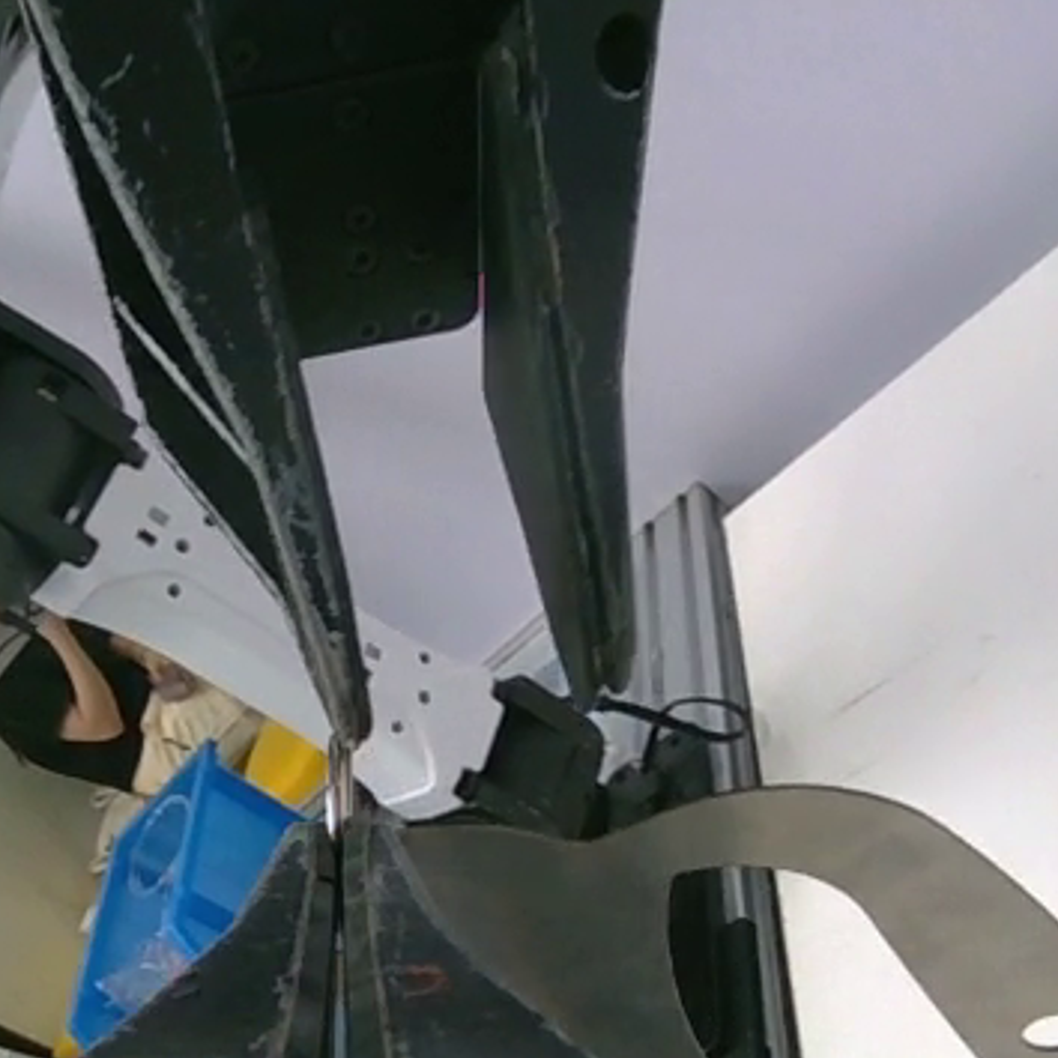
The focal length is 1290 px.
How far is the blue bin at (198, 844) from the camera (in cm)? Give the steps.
True size ≈ 22.4 cm
Edge pixels: (68, 1018), (249, 787)
Apparent size = √((249 − 68)² + (1018 − 787)²) = 293 px
Distance from the camera = focal length × true size / apparent size = 1290 × 22.4 / 293 = 98.6 cm
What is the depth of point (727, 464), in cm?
82.3
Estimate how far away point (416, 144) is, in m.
0.192
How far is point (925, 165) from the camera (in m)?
0.666
